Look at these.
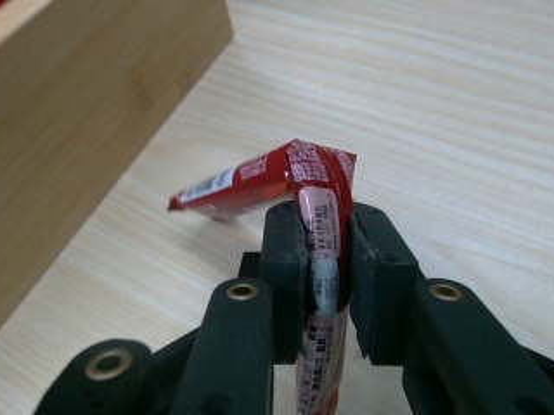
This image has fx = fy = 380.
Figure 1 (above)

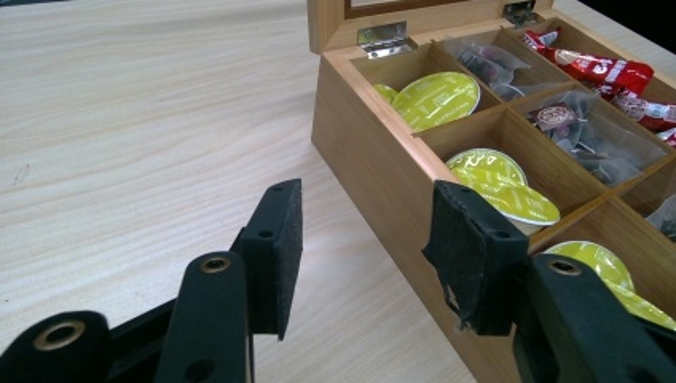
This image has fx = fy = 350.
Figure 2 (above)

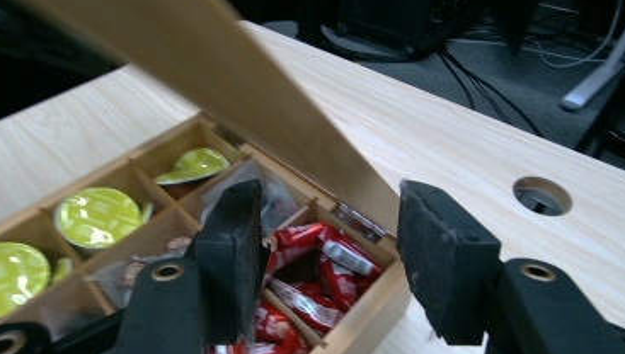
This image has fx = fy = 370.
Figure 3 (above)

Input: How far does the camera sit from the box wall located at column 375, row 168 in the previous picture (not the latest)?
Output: 7.6 in.
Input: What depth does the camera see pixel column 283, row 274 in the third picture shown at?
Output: 9.3 in.
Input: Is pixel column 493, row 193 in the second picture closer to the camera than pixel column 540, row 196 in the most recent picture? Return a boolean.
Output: True
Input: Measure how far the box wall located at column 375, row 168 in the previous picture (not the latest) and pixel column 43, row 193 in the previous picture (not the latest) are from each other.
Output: 7.8 in.
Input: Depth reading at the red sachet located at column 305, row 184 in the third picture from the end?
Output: 3.4 in.
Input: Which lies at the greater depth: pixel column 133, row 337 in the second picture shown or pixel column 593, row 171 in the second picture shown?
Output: Pixel column 593, row 171 in the second picture shown.
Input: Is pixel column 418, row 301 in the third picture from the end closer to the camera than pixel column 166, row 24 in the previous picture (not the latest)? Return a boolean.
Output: True
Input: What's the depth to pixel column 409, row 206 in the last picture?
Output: 3.5 in.
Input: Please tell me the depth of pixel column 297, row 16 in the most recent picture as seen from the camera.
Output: 65.8 in.
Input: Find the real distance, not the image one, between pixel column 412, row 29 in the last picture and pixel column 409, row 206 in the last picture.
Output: 69.1 in.
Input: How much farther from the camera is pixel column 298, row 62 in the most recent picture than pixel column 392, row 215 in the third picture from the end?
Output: 15.3 in.
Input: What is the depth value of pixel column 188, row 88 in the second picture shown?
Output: 11.1 in.
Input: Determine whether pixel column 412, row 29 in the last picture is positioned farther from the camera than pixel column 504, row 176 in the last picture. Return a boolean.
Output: True
